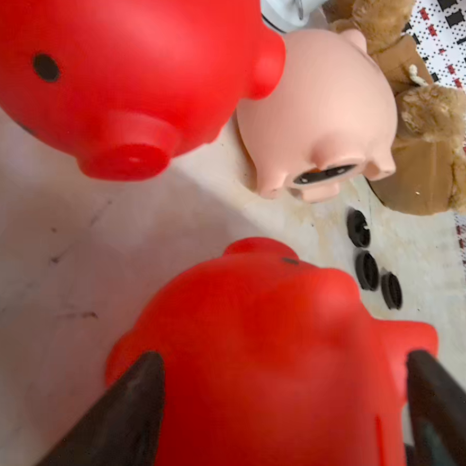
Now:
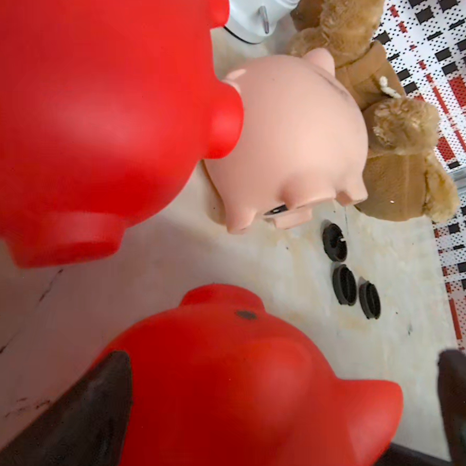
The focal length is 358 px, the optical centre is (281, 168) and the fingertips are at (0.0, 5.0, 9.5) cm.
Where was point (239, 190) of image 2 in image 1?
[271, 150]
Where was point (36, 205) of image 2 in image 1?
[106, 100]
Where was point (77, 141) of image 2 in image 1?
[146, 43]
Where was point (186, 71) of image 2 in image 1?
[238, 9]
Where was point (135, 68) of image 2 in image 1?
out of view
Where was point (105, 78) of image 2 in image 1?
out of view
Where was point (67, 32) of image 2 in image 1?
out of view
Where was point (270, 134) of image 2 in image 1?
[305, 94]
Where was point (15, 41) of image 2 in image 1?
out of view
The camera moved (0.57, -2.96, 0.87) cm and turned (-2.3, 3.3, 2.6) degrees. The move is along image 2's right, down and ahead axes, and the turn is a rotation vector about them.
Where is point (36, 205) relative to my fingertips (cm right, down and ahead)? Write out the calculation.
Same point in image 1: (106, 100)
Lens distortion: small
With the camera's turn undone = (106, 100) rotated by (2.3, -3.3, -2.6) degrees = (75, 91)
Parallax in y = 91 − 205 = -114 px
Pixels from centre = 91 − 168 = -77 px
Depth = (focal length × move down − pixels from centre × move ahead) ÷ parallax = (358 × (-2.96) − (-77) × 0.87) ÷ (-114) = (-1059.68 − (-66.99)) ÷ (-114) = -992.69 ÷ (-114) = 8.7 cm
Right of the camera = (x − centre x) × depth ÷ focal length = (36 − 281) × 8.7 ÷ 358 = -6.0 cm
Down from the camera = (y − centre y) × depth ÷ focal length = (205 − 168) × 8.7 ÷ 358 = 0.9 cm
Offset = (right, down, depth) − fingertips = (-6.0, 0.9, 8.7) − (0.0, 5.0, 9.5) = (-6.0, -4.1, -0.8) cm
Between the fingers? no
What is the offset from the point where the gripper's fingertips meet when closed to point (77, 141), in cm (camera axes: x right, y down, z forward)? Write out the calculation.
Same point in image 1: (146, 43)
Lens distortion: small
With the camera's turn undone = (146, 43) rotated by (2.3, -3.3, -2.6) degrees = (114, 30)
Parallax in y = 30 − 141 = -111 px
Pixels from centre = 30 − 168 = -138 px
Depth = (focal length × move down − pixels from centre × move ahead) ÷ parallax = (358 × (-2.96) − (-138) × 0.87) ÷ (-111) = (-1059.68 − (-120.06)) ÷ (-111) = -939.62 ÷ (-111) = 8.5 cm
Right of the camera = (x − centre x) × depth ÷ focal length = (77 − 281) × 8.5 ÷ 358 = -4.8 cm
Down from the camera = (y − centre y) × depth ÷ focal length = (141 − 168) × 8.5 ÷ 358 = -0.6 cm
Offset = (right, down, depth) − fingertips = (-4.8, -0.6, 8.5) − (0.0, 5.0, 9.5) = (-4.8, -5.6, -1.0) cm
Between the fingers? no
